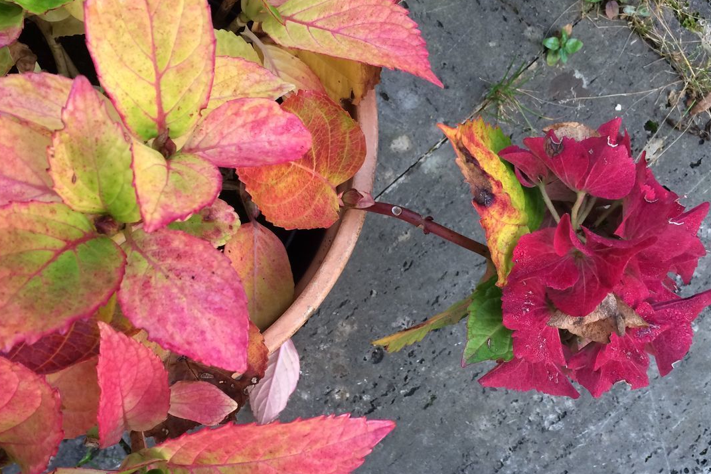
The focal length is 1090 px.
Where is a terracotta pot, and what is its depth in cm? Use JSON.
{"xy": [332, 241], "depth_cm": 69.5}
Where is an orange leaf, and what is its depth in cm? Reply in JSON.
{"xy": [311, 171], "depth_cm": 64.2}
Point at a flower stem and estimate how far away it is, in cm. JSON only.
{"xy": [429, 227], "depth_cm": 65.3}
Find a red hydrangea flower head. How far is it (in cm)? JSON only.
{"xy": [597, 269], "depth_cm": 60.0}
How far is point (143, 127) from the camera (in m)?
0.506
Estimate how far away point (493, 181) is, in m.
0.607
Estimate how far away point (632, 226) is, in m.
0.609
